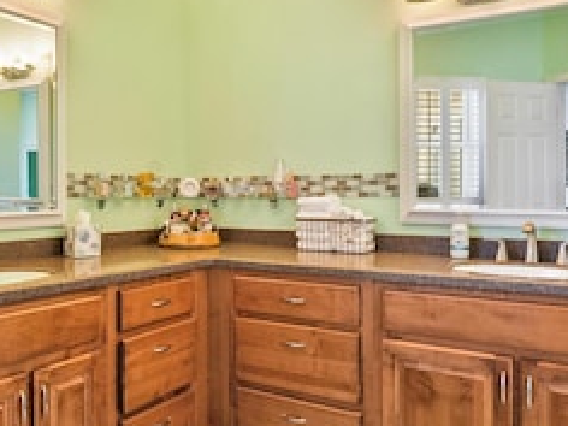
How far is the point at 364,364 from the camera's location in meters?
2.09

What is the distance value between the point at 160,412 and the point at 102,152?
51.2 inches

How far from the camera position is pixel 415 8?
265cm

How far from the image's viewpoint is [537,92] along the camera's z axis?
2432 mm

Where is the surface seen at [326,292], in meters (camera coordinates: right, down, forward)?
(0.15, 0.31, 2.16)

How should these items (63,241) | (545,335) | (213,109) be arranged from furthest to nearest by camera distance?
(213,109) → (63,241) → (545,335)

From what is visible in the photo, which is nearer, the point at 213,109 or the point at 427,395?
the point at 427,395

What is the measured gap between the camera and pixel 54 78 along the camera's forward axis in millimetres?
2429

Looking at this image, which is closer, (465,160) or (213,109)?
(465,160)

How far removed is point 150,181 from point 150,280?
926mm

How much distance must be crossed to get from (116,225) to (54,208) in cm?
42

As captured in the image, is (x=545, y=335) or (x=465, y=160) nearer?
(x=545, y=335)

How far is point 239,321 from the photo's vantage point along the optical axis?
7.64 ft

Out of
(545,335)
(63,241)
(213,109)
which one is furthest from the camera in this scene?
(213,109)

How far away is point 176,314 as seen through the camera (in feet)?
7.30

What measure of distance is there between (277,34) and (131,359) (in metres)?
1.88

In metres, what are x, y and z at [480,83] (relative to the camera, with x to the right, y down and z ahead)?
(0.87, -0.59, 2.54)

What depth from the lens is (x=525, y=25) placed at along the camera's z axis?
8.05ft

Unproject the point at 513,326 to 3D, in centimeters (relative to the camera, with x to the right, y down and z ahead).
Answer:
(74, 37, 184)

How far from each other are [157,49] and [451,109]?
1629 millimetres

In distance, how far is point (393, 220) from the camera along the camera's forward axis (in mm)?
2704

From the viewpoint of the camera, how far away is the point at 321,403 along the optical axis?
2.18 meters

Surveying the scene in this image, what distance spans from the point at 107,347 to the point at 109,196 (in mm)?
1002
